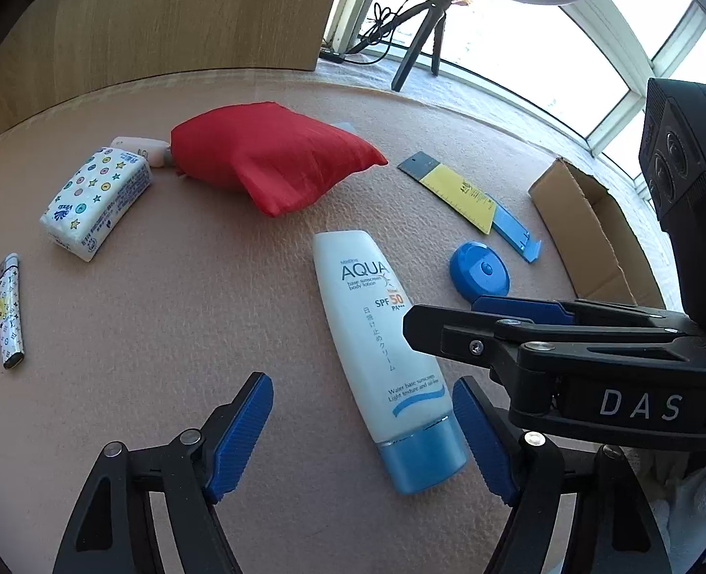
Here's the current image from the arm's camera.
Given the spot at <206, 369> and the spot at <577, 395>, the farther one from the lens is the spot at <206, 369>.
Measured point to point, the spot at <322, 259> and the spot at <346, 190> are 7.8 centimeters apart.
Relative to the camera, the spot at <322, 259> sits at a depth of 15.7 centimeters.
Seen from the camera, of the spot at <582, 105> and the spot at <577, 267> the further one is the spot at <582, 105>.
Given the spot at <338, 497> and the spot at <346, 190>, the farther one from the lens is the spot at <346, 190>.
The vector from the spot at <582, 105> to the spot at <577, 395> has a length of 100.3 centimeters.
